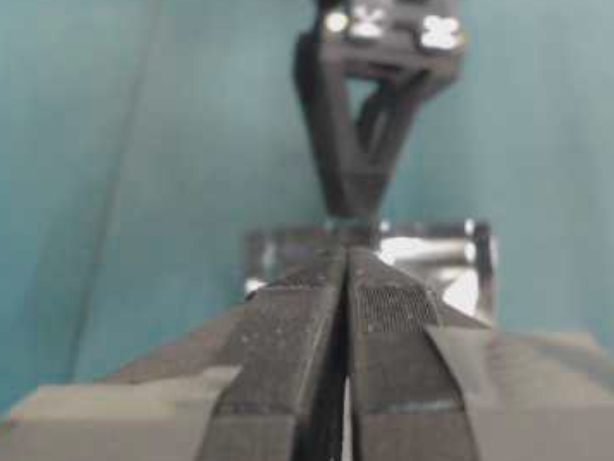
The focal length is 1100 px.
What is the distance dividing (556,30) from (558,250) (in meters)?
0.191

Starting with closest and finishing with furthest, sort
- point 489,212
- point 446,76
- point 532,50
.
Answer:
point 446,76, point 489,212, point 532,50

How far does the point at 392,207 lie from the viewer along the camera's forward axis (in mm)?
564

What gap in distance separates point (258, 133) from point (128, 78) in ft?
0.348

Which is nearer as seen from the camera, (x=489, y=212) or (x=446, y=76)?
(x=446, y=76)

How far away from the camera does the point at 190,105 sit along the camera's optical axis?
2.106 ft

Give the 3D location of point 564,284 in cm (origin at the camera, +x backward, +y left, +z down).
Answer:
(-51.4, -12.2, 2.6)

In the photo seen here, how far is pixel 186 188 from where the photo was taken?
1.933 feet

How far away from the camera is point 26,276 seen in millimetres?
555

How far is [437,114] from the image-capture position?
0.615 meters

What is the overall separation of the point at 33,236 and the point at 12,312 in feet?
0.173

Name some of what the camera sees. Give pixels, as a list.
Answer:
- bag (441, 255)

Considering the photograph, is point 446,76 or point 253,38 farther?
point 253,38

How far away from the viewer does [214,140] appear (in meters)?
0.617

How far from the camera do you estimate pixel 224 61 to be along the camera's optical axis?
26.41 inches

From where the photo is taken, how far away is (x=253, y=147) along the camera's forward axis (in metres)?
0.608

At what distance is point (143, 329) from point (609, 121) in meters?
0.278

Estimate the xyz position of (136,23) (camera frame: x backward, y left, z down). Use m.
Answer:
(-0.717, 0.110, -0.134)
